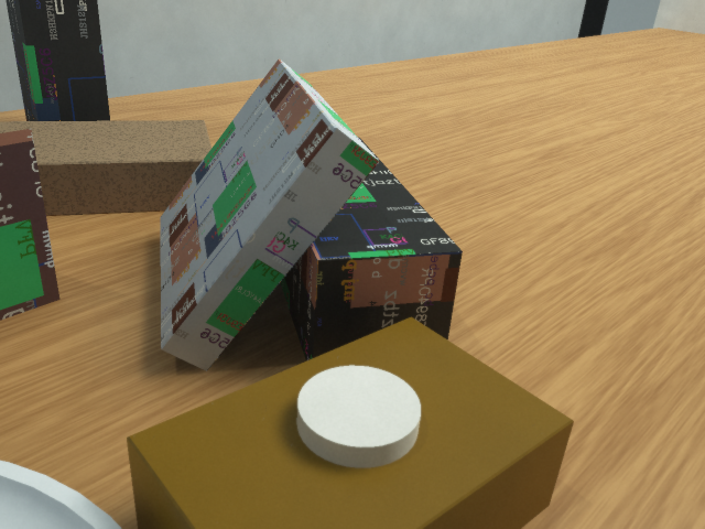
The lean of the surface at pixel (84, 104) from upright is 0 deg.
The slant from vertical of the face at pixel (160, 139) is 90 deg.
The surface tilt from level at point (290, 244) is 90 deg.
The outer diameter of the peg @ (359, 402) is 1.2 inches.
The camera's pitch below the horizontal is 28 deg.
